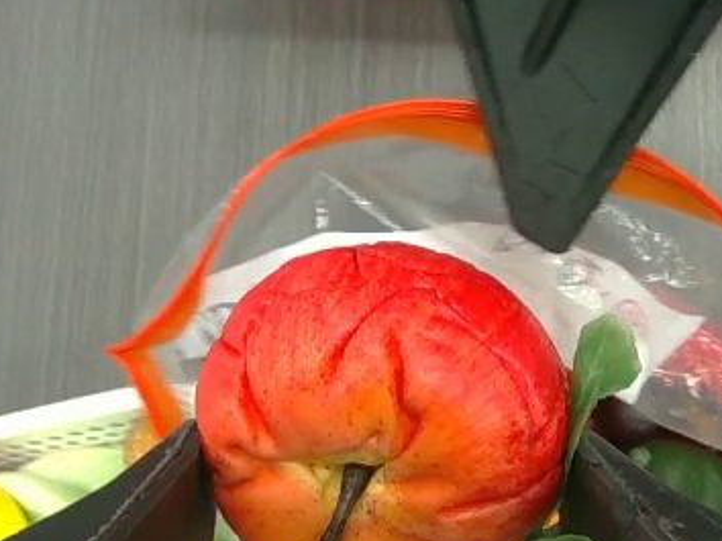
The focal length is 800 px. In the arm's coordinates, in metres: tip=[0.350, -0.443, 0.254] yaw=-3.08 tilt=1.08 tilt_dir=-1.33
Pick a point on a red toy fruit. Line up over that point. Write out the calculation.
Red toy fruit: pixel (380, 431)
Spot straight below the gripper: (393, 441)
Offset right in the image: about 0.009 m
Offset up in the image: about -0.001 m
Image right, in the arm's axes = (cos(yaw), sin(yaw)) = (cos(-3.08), sin(-3.08)) = (-0.998, -0.062)
Image up, in the arm's axes = (-sin(yaw), cos(yaw)) = (0.062, -0.998)
Move = offset right * image right + offset up * image up = 0.009 * (-0.998, -0.062) + (-0.001) * (0.062, -0.998) = (-0.009, 0.000) m
Goal = tip + move = (0.350, -0.443) + (-0.009, 0.000) = (0.341, -0.443) m
Distance to move = sqrt((-0.009)^2 + 0.000^2) = 0.009 m
Lined up to begin with (within 0.02 m)? 0.009 < 0.02, so yes
